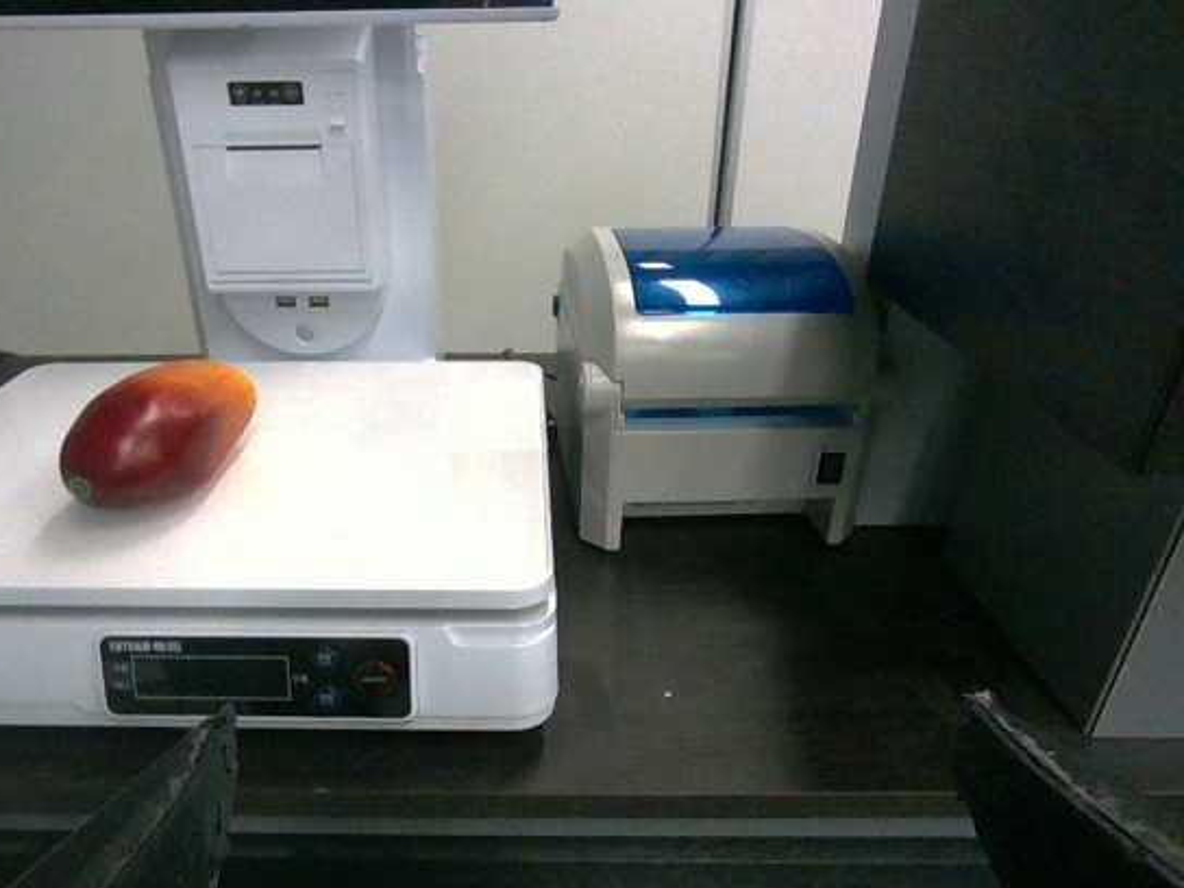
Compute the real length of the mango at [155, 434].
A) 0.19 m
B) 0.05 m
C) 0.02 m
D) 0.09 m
D
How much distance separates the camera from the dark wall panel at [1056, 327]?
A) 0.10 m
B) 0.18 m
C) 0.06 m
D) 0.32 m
D
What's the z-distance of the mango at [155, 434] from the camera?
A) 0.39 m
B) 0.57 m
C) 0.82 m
A
